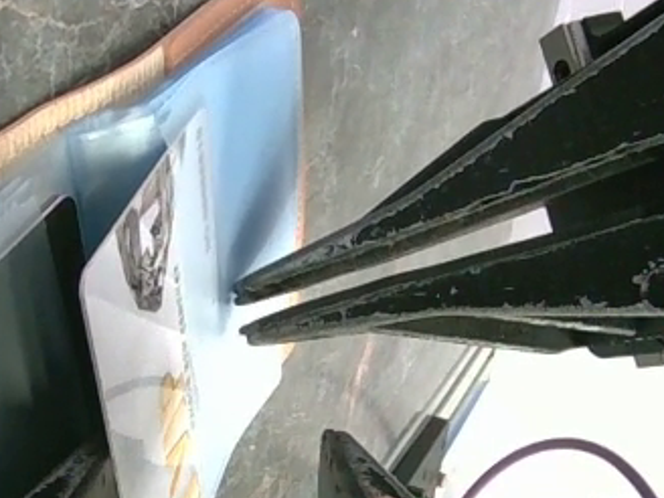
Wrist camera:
* **range to the spot at pixel (405, 494):** 113 mm
* **depth reading for the spot at pixel (553, 389):** 702 mm
* **measured depth of the spot at pixel (324, 229):** 258 mm
* **point-to-point distance the spot at pixel (324, 229)–the spot at pixel (181, 67):** 111 mm
* **the spot at pixel (328, 252) → the spot at pixel (126, 371) length:** 50 mm
* **closest between the spot at pixel (126, 371) and the spot at pixel (328, 252):** The spot at pixel (126, 371)
* **distance from camera to the spot at pixel (181, 67):** 153 mm
